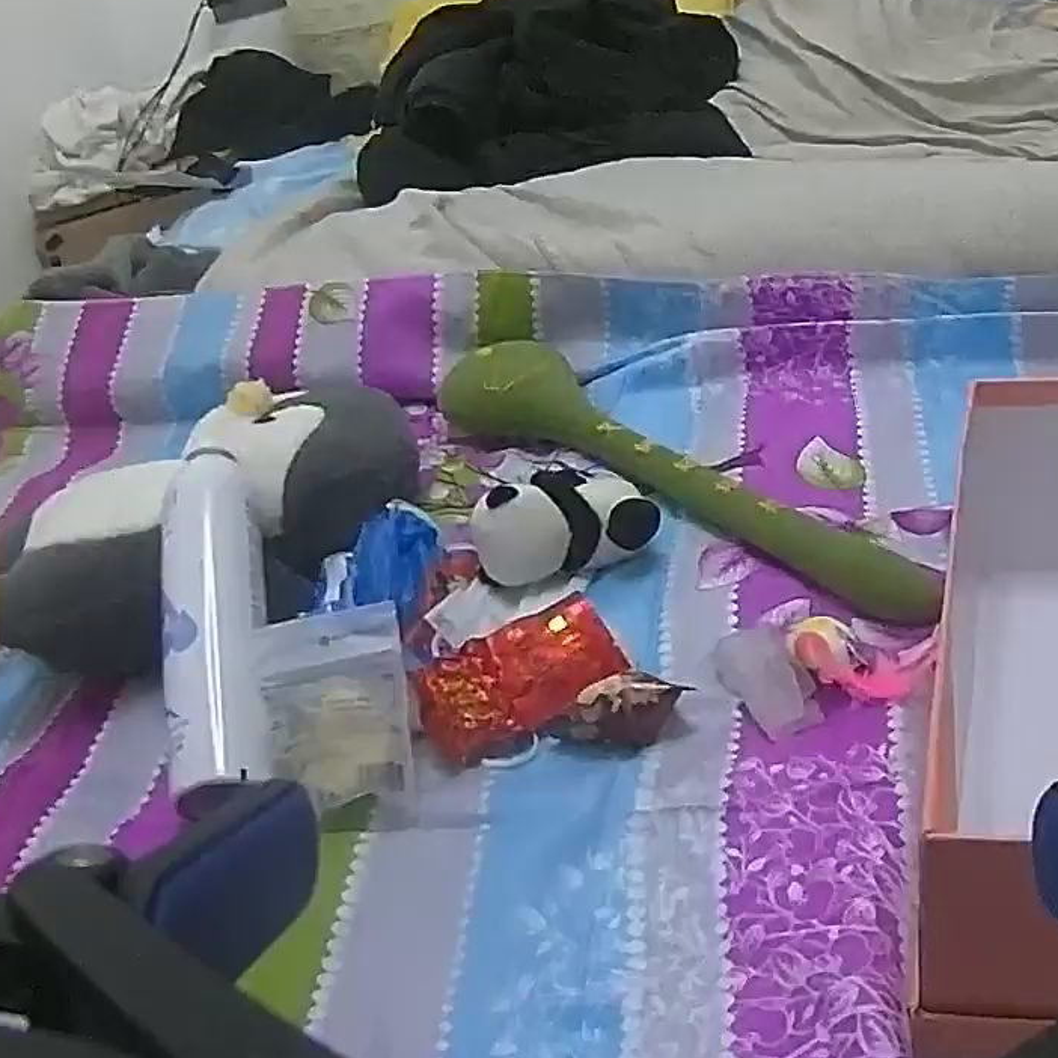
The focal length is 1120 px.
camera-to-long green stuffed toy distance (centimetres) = 65.4
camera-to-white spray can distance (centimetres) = 54.4
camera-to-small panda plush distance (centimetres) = 63.8
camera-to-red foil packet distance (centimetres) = 54.5
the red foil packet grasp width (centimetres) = 5.4
